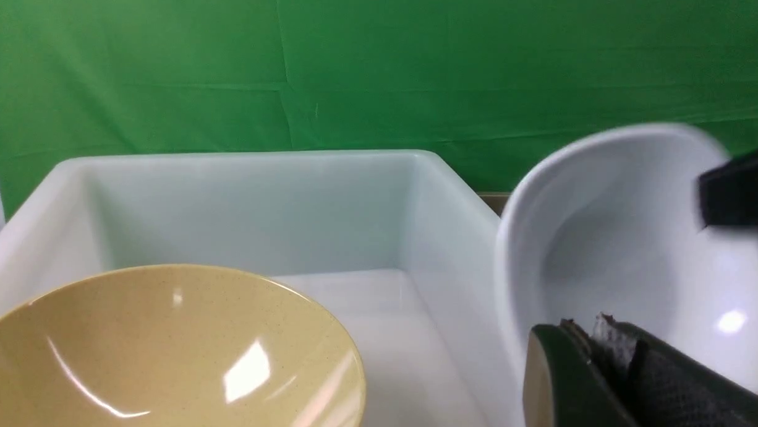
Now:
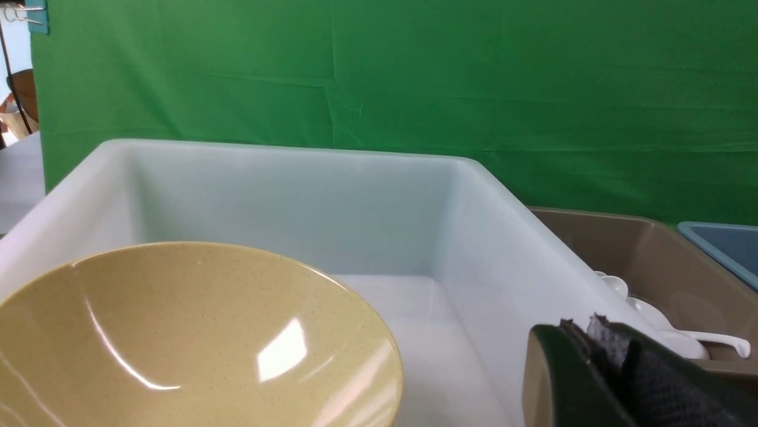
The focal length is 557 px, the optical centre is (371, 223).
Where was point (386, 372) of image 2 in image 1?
[350, 382]
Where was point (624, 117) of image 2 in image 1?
[575, 100]
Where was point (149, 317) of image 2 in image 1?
[115, 344]
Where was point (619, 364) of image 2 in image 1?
on the gripper
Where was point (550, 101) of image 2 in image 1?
[502, 88]
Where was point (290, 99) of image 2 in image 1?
[245, 105]
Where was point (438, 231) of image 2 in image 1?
[403, 225]
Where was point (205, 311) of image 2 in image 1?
[171, 333]
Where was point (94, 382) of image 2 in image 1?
[65, 416]
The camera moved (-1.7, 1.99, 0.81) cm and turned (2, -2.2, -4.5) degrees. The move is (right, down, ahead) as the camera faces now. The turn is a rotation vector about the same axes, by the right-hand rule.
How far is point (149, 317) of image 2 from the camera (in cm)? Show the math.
Same point in image 1: (115, 344)
Lens distortion: small
With the camera's turn undone = (115, 344) rotated by (-2, 2.2, 4.5) degrees = (129, 343)
Disparity in y = 343 − 317 = 26 px
Pixels from centre = 343 − 223 = 120 px
Depth = (focal length × move down − pixels from centre × move ahead) ÷ disparity = (557 × 1.99 − 120 × 0.81) ÷ 26 = (1108.43 − 97.2) ÷ 26 = 1011.23 ÷ 26 = 38.9 cm
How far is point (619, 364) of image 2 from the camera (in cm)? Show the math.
Same point in image 1: it moves with the camera, so can't triangulate
Depth by eye ≈ 9.7 cm
